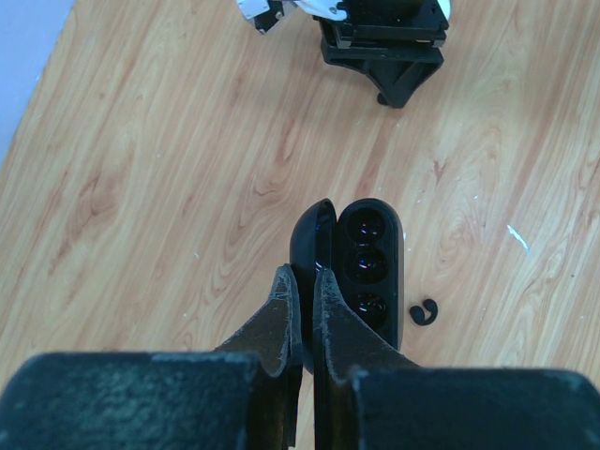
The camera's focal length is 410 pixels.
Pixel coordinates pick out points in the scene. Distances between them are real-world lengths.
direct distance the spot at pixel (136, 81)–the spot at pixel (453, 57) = 0.362 m
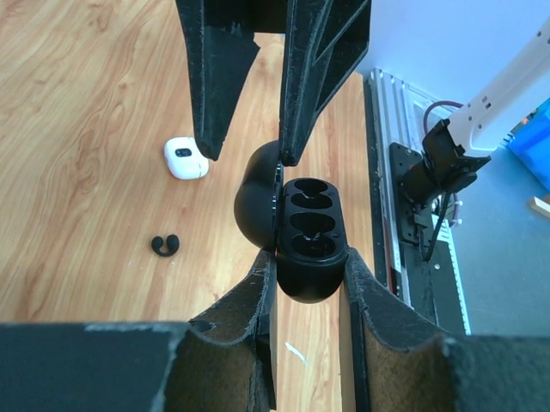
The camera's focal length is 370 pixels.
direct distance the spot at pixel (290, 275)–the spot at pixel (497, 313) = 0.567 m
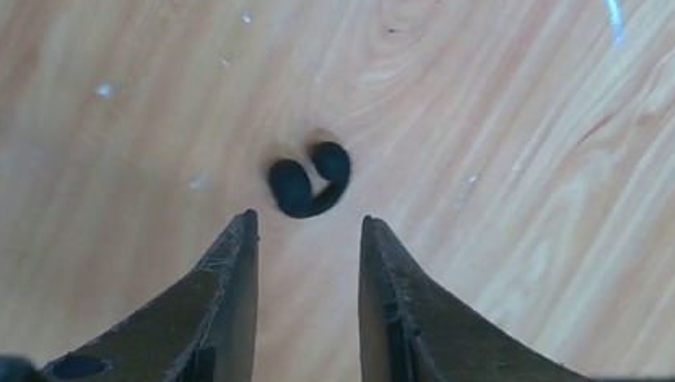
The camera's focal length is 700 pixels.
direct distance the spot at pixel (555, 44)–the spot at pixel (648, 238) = 0.081 m
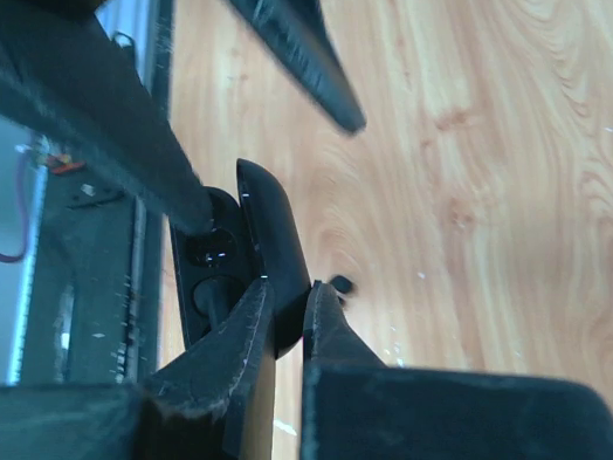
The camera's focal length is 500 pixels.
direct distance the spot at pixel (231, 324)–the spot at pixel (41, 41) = 0.083 m
